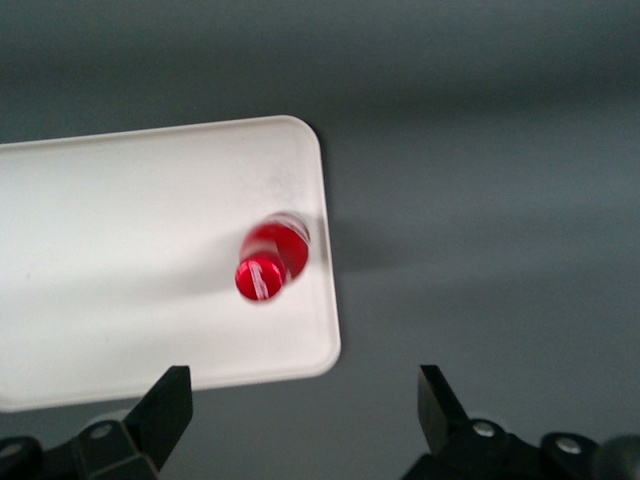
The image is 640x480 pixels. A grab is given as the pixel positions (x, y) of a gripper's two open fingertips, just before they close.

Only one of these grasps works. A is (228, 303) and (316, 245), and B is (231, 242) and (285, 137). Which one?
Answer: A

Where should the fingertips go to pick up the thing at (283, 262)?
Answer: [[265, 217], [285, 307]]

